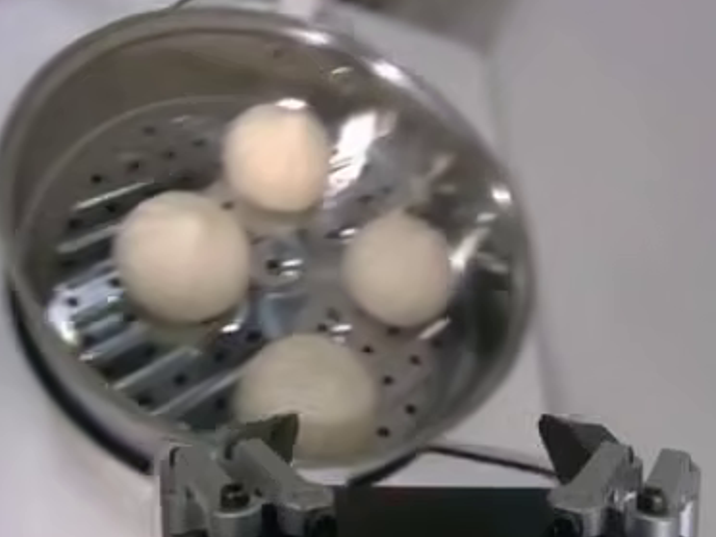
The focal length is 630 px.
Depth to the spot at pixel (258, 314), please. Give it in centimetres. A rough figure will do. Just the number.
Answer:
38
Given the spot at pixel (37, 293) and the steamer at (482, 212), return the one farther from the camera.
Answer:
steamer at (482, 212)
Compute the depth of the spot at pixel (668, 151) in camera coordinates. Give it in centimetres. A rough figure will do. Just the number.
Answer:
54
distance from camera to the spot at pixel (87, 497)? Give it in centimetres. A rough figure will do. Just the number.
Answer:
44
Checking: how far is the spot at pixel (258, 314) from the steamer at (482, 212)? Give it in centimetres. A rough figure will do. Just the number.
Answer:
16
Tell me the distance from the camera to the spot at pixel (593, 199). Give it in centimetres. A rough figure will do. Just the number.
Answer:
63
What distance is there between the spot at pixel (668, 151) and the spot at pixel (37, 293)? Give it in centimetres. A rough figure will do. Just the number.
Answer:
50
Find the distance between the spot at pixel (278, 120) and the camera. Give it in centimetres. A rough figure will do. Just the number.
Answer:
41
